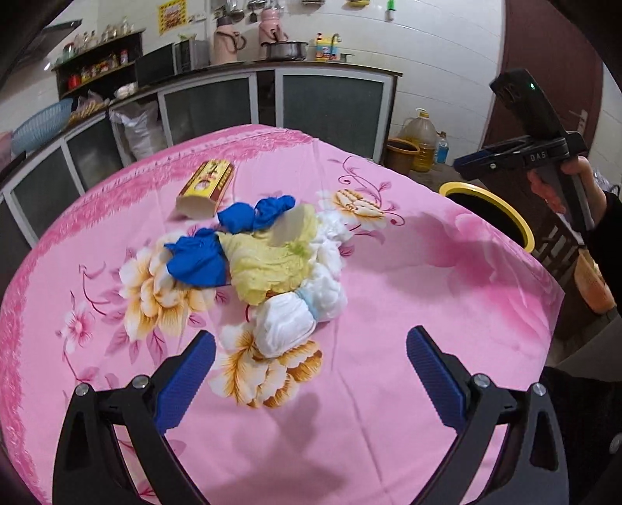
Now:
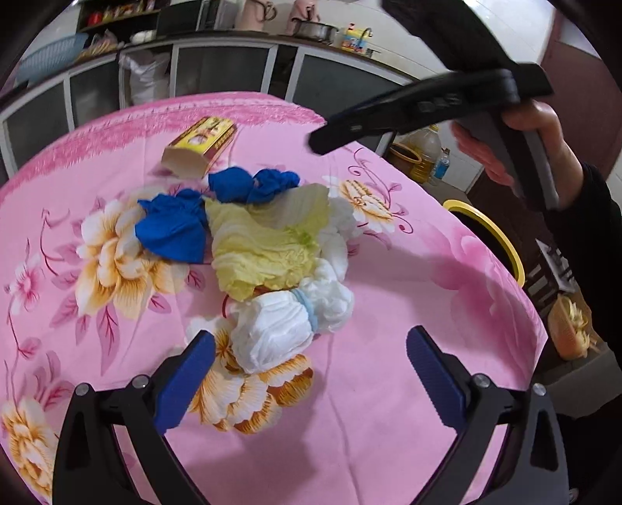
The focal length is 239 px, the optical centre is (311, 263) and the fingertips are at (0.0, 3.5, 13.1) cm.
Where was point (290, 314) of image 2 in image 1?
[292, 307]
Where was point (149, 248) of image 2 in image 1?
[181, 281]
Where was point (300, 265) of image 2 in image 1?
[299, 271]
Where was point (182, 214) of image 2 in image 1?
[202, 249]
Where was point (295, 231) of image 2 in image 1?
[291, 245]
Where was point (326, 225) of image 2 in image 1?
[315, 235]
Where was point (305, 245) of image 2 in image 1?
[300, 254]
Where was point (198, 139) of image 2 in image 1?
[202, 184]
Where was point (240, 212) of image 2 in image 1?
[247, 239]
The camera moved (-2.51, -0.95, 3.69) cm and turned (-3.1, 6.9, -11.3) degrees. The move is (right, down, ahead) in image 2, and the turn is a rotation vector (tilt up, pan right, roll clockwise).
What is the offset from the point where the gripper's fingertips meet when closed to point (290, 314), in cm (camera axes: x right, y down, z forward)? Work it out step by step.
In image 1: (292, 307)
Lens distortion: small
Corrected for the turn = (292, 307) rotated by (3.1, -6.9, 11.3) degrees = (256, 287)
Shift in x = 256 − 290 = -34 px
Pixels from centre = 256 − 311 = -55 px
Depth = (focal length × move right − pixels from centre × move ahead) ÷ shift = (239 × (-2.51) − (-55) × 3.69) ÷ (-34) = (-599.89 − (-202.95)) ÷ (-34) = -396.94 ÷ (-34) = 11.7 cm
Right of the camera = (x − centre x) × depth ÷ focal length = (290 − 311) × 11.7 ÷ 239 = -1.0 cm
Down from the camera = (y − centre y) × depth ÷ focal length = (314 − 263) × 11.7 ÷ 239 = 2.5 cm
Offset = (right, down, depth) − fingertips = (-1.0, 2.5, 11.7) − (0.0, 3.5, 13.1) = (-1.0, -1.0, -1.4) cm
Between the fingers? maybe
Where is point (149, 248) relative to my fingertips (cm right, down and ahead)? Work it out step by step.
In image 1: (181, 281)
Lens distortion: too large to triangulate
Estimated depth ≈ 14.3 cm
Right of the camera ≈ -11.6 cm
Down from the camera ≈ -1.0 cm
Offset = (right, down, depth) − fingertips = (-11.6, -1.0, 14.3) − (0.0, 3.5, 13.1) = (-11.6, -4.5, 1.2) cm
Between the fingers? no
